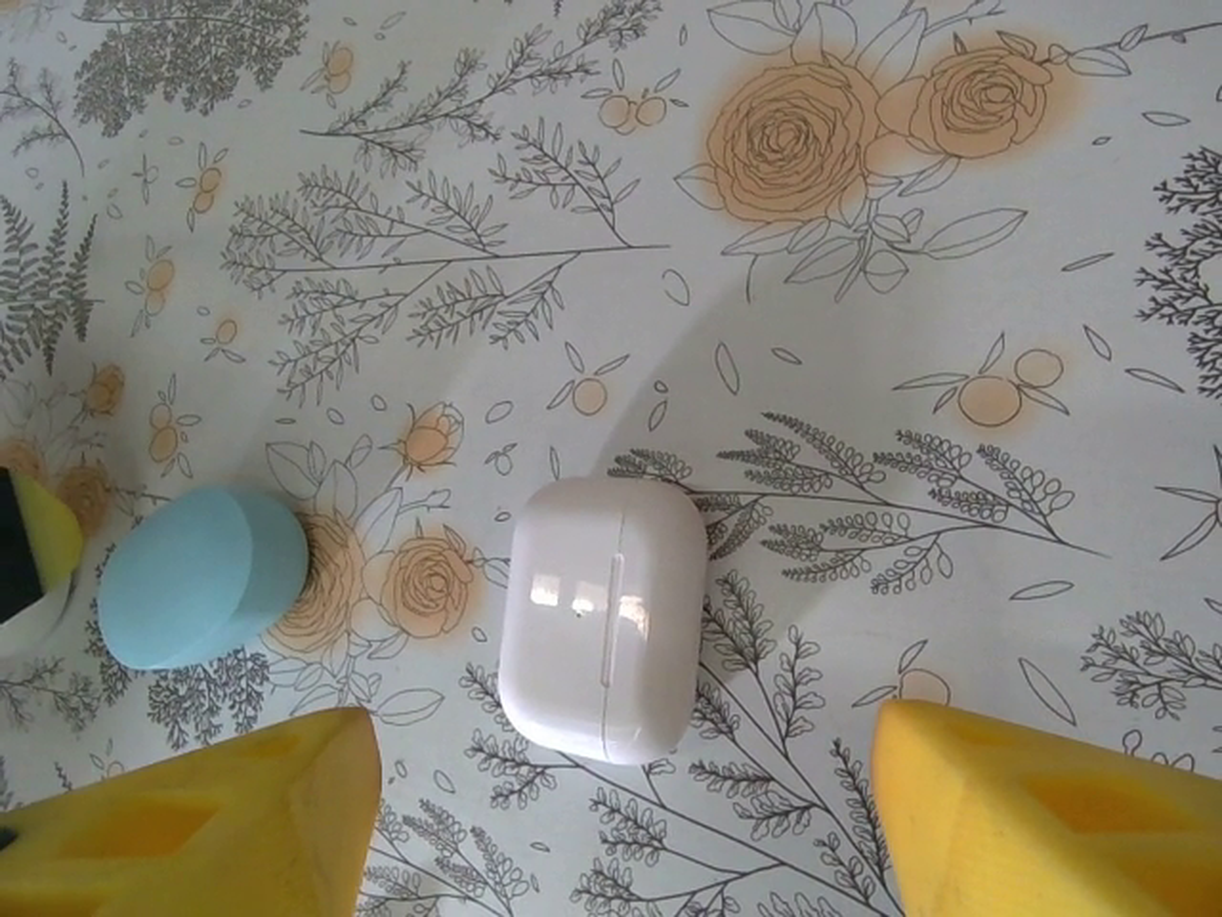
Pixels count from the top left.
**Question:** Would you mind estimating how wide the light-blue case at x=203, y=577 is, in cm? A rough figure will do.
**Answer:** In reality, the light-blue case at x=203, y=577 is 4 centimetres wide.

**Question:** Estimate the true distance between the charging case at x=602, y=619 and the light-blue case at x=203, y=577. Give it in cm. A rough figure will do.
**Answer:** The real-world distance between the charging case at x=602, y=619 and the light-blue case at x=203, y=577 is approximately 11 centimetres.

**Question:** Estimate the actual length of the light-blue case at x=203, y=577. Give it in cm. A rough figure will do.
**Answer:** The real-world length of the light-blue case at x=203, y=577 comes to approximately 6 centimetres.

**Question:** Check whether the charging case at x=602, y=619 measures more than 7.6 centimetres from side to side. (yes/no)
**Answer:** No

